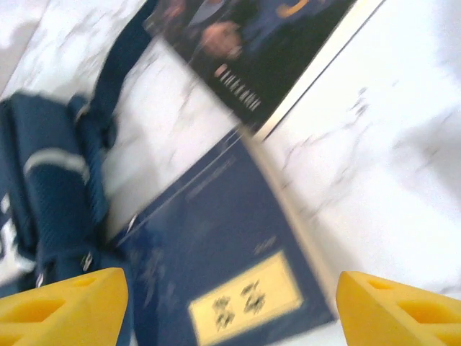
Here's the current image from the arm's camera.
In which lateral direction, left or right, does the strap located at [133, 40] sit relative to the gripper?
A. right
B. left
B

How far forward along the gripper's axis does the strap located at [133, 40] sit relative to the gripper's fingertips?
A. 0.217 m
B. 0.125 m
A

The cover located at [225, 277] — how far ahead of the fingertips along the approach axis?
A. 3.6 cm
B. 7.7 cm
B

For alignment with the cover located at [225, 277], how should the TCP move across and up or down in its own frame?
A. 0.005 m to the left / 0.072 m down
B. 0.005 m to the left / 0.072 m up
A

